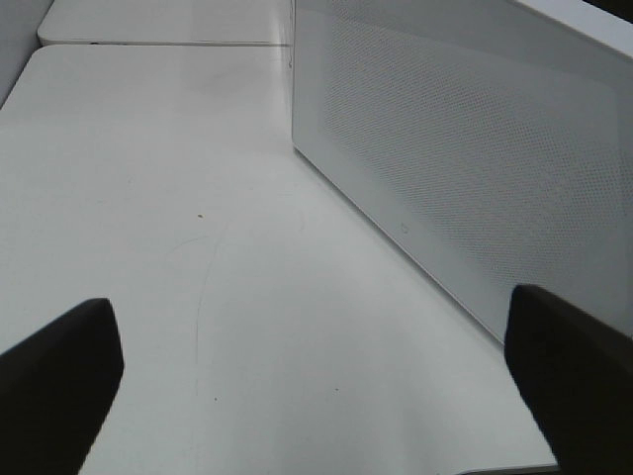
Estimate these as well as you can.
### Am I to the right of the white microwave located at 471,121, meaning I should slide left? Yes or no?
no

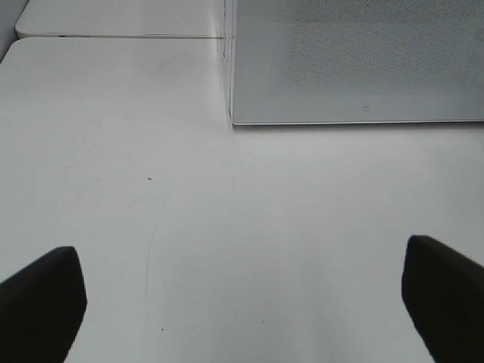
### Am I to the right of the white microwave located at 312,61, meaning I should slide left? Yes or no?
no

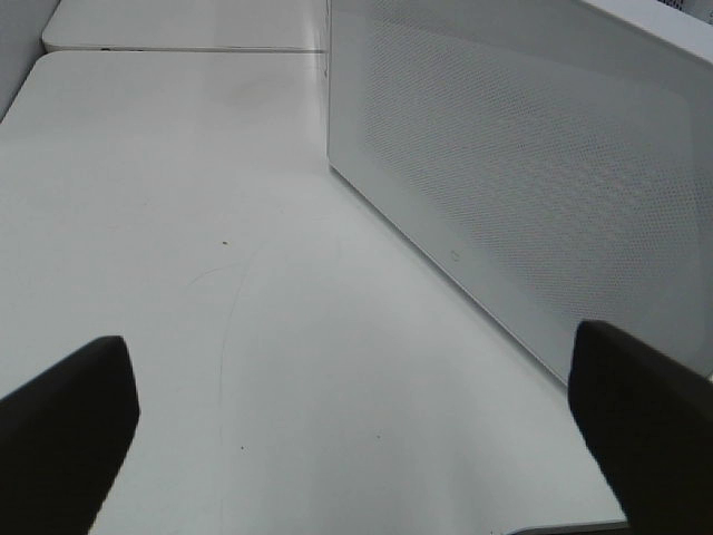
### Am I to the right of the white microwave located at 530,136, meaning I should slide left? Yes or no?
no

